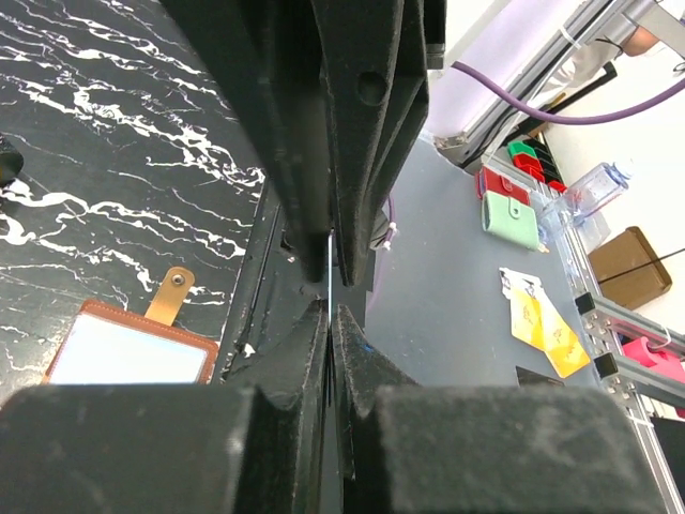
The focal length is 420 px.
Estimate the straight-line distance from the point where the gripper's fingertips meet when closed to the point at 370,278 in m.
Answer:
0.343

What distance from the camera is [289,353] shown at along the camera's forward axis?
94 mm

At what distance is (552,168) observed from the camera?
297.1 cm

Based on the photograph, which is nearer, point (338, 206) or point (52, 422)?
point (52, 422)

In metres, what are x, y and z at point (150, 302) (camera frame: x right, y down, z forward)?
(-0.155, 0.035, 0.352)

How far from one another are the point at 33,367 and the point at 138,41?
435mm

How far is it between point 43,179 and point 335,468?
41.7 centimetres

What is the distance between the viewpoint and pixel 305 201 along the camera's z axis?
143mm

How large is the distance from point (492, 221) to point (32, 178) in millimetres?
595

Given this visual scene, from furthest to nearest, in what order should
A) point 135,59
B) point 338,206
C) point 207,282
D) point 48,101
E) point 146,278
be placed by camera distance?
1. point 135,59
2. point 48,101
3. point 207,282
4. point 146,278
5. point 338,206

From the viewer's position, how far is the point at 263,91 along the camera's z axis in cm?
11.2

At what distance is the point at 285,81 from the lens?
4.48 inches

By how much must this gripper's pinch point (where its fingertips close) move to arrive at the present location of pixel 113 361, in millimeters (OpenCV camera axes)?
(-153, 52, 142)

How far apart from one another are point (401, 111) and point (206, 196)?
34.1 centimetres

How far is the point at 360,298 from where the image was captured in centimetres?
46.5

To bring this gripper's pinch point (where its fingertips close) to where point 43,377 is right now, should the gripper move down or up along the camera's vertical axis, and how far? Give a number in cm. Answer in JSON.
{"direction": "down", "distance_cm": 6.3}

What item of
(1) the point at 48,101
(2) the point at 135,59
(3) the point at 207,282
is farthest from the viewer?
(2) the point at 135,59

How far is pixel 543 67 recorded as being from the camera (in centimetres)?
62.8

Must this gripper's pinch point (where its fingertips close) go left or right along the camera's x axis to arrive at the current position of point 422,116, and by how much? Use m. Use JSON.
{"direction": "right", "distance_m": 0.036}

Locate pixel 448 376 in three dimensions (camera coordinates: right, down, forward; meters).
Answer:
(0.127, 0.128, 0.463)

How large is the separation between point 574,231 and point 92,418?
0.919m

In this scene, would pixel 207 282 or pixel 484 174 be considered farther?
pixel 484 174

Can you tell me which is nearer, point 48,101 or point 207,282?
point 207,282

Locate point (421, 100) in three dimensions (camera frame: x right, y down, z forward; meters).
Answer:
(0.033, -0.060, 0.158)

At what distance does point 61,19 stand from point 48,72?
0.102 meters

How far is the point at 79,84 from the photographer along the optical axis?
44.9cm

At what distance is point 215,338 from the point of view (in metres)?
0.361
